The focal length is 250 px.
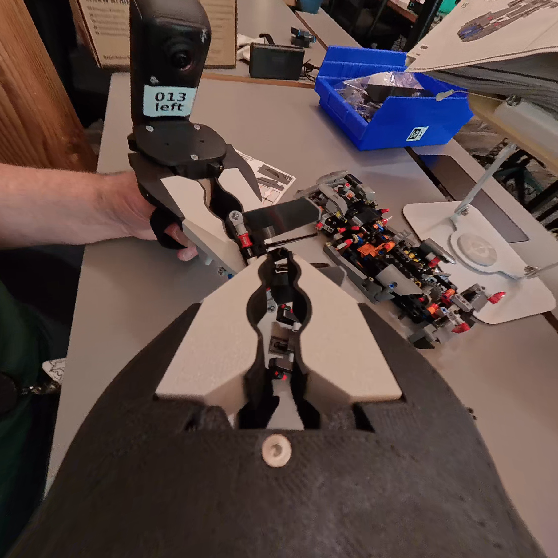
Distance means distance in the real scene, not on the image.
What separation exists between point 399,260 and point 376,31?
2819 millimetres

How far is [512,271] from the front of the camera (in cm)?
38.2

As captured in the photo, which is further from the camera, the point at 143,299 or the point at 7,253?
the point at 7,253

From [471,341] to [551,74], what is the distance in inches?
11.02

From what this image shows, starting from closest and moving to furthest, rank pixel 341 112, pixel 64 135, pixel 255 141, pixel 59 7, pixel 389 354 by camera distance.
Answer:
pixel 389 354 → pixel 255 141 → pixel 341 112 → pixel 64 135 → pixel 59 7

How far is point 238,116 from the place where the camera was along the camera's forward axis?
492 millimetres

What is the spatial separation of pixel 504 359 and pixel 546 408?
0.192ft

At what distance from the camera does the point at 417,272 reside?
0.307 meters

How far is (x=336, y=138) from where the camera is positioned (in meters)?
0.515

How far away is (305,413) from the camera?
0.232 metres

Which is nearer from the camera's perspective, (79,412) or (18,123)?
(79,412)

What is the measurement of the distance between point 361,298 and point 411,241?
13.0 cm

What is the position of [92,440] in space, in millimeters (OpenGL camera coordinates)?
(-41, -35, -54)

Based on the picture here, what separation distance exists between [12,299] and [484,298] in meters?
0.505

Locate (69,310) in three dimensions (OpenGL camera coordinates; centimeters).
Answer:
(-23.6, -3.6, -28.0)

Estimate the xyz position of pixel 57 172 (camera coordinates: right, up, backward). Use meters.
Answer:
(-0.227, 0.110, -0.254)

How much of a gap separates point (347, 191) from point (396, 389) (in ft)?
1.224

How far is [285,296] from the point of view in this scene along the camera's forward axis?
150mm

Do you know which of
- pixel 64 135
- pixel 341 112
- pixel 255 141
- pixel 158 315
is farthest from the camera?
pixel 64 135

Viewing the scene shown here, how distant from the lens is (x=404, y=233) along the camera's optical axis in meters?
0.305

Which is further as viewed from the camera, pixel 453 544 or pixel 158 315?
pixel 158 315

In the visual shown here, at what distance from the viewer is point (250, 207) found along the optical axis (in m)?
0.197

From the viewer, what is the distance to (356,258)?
335 millimetres
